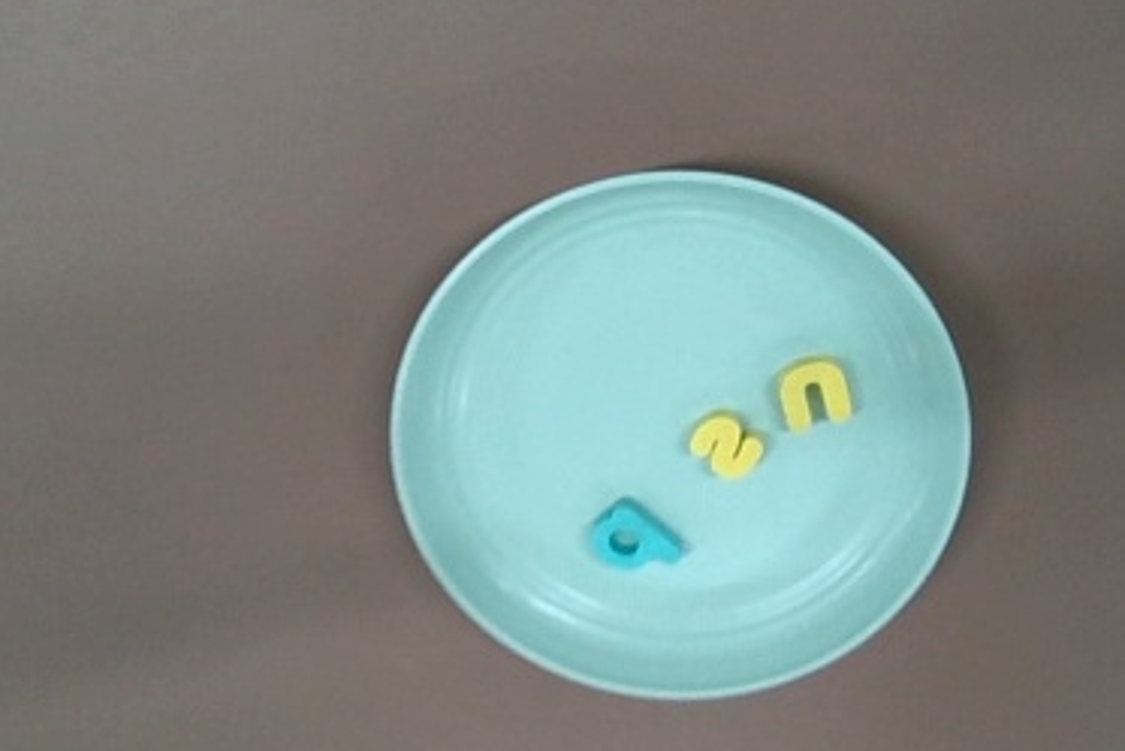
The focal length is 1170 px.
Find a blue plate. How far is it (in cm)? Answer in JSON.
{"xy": [634, 339], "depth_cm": 40.4}
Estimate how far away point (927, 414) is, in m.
0.396
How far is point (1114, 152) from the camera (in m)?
0.368
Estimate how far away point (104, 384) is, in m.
0.427
